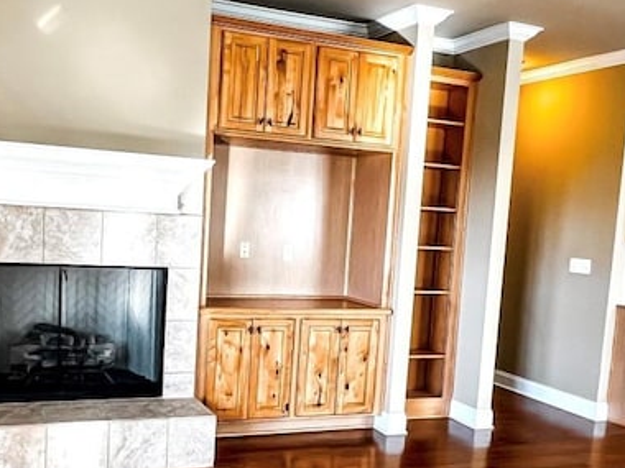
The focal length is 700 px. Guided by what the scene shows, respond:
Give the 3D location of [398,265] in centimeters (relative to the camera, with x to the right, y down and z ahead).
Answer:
(57, 21, 473)

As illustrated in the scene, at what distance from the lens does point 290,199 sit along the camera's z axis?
200 inches

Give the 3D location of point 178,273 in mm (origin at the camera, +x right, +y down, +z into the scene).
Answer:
(-775, 229, 4013)

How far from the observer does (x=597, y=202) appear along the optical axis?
18.6 feet

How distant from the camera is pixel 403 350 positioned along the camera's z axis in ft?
15.6

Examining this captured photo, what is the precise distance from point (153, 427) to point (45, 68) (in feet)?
6.55

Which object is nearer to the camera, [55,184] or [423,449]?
[55,184]

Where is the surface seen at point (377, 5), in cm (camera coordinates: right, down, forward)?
(41, -146, 466)

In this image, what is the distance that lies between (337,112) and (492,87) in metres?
1.25

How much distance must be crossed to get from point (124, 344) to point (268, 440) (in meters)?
1.11

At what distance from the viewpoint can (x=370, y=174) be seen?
198 inches

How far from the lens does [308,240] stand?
5174 millimetres

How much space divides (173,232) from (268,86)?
110 cm

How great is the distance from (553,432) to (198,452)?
8.88ft

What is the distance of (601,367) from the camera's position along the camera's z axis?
18.0ft

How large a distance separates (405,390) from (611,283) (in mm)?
1890

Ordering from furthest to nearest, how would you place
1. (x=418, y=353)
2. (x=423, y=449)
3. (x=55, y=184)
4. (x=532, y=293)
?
1. (x=532, y=293)
2. (x=418, y=353)
3. (x=423, y=449)
4. (x=55, y=184)

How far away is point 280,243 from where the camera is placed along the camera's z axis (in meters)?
5.07

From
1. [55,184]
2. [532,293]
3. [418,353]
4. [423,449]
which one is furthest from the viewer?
[532,293]

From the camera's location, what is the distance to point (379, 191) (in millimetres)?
4891

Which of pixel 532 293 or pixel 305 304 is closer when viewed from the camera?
pixel 305 304

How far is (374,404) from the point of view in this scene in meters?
4.75
